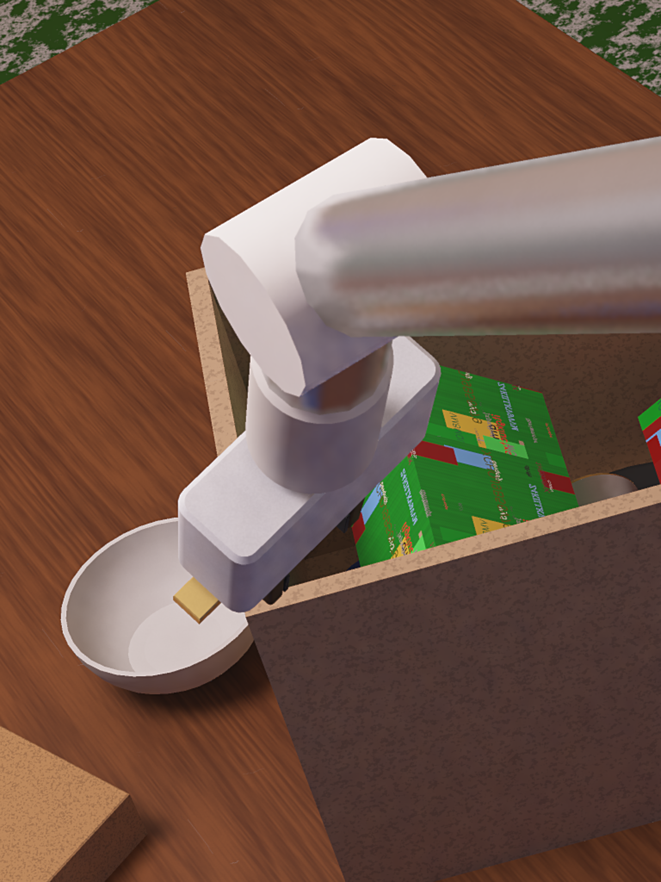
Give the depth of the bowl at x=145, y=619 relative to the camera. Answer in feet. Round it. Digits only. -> 5
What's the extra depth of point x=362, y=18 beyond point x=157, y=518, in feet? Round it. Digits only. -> 1
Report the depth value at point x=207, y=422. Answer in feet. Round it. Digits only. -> 5
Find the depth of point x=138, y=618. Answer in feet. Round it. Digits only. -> 5
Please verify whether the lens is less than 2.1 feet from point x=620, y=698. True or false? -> false
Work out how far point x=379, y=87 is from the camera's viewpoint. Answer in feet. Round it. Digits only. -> 6
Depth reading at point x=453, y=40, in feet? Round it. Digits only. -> 6
